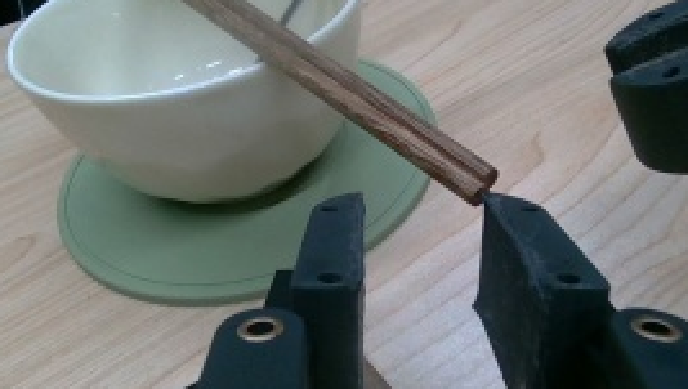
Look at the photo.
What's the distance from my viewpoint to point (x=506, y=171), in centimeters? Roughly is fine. Point (x=506, y=171) sits about 21 cm away.
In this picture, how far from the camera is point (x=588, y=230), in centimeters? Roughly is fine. It's roughly 19 cm from the lens.
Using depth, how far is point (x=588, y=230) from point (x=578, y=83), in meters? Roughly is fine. That's roughly 0.09 m.
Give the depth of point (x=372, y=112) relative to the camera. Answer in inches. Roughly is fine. Approximately 5 in.
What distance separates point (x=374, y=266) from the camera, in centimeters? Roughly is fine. I'd estimate 19 cm.
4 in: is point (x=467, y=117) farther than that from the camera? Yes.
